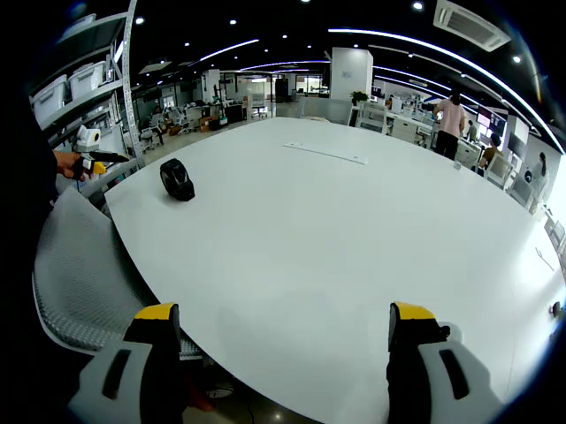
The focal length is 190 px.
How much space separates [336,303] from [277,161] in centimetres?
43.1

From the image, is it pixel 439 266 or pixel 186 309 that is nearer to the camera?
pixel 186 309

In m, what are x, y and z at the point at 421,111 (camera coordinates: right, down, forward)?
(3.543, -2.803, 3.317)

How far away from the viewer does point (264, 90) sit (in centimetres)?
518.1

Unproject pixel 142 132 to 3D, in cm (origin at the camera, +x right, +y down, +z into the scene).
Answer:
(-350.5, -213.1, 321.7)

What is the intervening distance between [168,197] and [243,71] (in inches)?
274.77

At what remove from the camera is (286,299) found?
0.696 feet

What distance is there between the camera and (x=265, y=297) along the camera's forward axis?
21.4 centimetres

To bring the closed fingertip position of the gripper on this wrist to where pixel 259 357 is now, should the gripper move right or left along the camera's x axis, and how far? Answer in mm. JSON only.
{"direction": "left", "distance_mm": 31}

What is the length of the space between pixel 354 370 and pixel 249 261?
19.7cm

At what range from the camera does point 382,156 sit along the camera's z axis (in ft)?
1.960

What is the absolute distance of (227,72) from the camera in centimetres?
471.8

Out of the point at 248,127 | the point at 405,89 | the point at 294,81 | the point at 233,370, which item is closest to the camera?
the point at 233,370

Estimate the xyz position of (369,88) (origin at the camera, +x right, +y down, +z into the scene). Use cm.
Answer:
(259.3, -404.9, 435.3)

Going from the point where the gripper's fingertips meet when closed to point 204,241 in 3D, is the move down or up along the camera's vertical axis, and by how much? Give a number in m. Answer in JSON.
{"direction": "up", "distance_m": 0.024}

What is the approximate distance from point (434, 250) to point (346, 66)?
6.445m

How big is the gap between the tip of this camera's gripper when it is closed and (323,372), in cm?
10.2

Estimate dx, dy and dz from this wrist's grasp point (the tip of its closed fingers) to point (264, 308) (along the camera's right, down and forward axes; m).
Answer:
(-0.029, 0.044, 0.076)

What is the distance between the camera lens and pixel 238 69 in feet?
16.074

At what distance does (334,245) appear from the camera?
27.9 cm

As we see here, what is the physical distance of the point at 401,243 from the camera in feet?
0.904

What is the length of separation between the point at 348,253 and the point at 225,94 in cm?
650.7

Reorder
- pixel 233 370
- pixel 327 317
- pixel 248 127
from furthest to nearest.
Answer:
pixel 248 127 → pixel 327 317 → pixel 233 370

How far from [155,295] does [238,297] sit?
4.94 inches

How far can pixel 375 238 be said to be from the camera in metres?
0.287

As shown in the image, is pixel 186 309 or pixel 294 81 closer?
pixel 186 309

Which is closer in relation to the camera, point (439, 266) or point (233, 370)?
point (233, 370)
